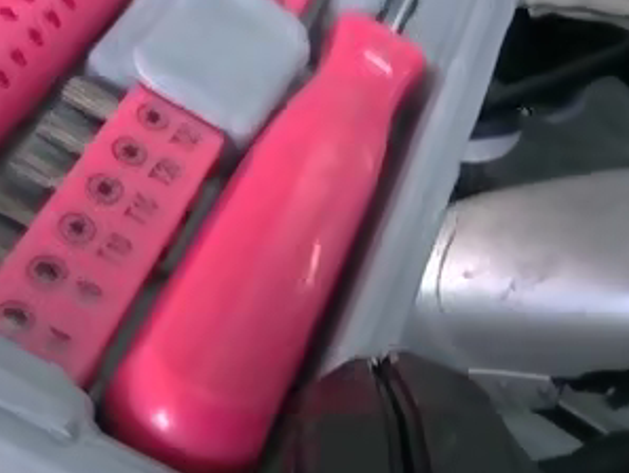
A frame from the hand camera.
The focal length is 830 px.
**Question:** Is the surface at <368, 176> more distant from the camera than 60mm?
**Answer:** Yes.

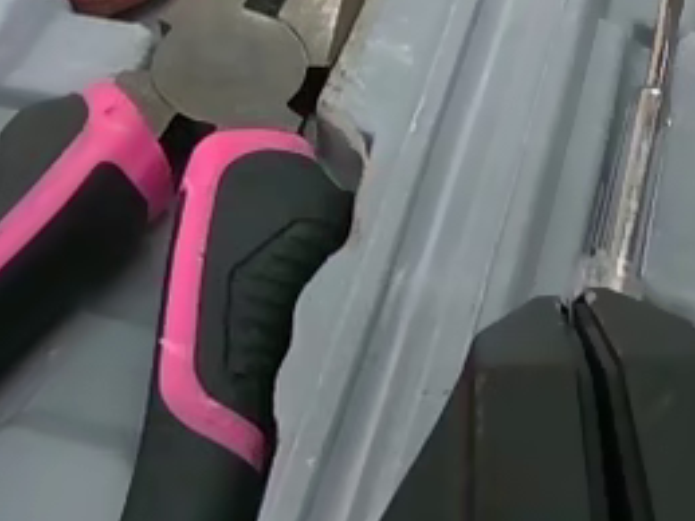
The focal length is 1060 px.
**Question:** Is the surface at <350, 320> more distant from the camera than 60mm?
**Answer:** Yes.

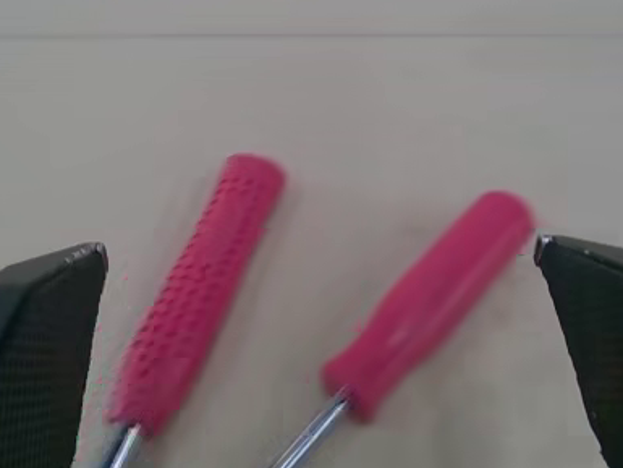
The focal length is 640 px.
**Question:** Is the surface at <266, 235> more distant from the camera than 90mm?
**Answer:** Yes.

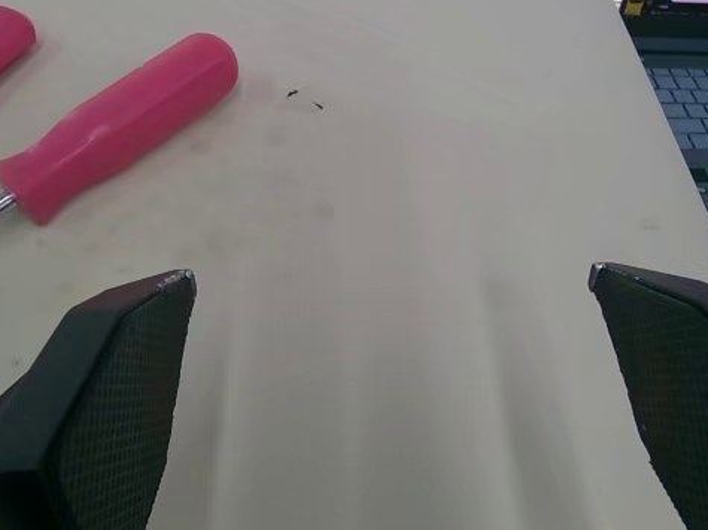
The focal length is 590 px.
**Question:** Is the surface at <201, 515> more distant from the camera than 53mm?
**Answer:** Yes.

